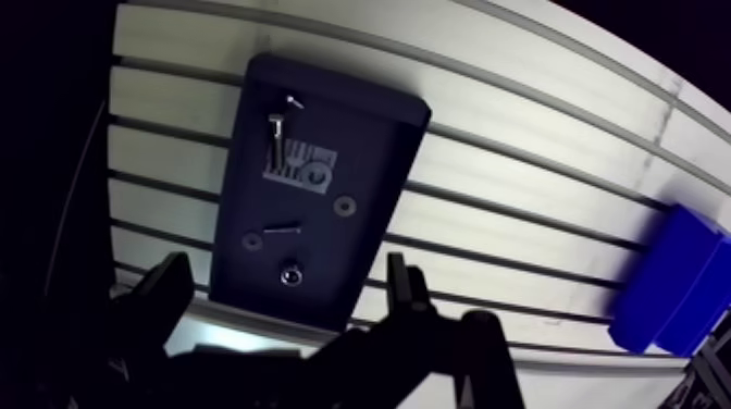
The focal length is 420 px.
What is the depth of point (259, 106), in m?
0.284
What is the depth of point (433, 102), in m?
0.295
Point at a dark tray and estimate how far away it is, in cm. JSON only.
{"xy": [354, 135], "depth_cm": 30.0}
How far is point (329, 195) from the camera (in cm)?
32.2
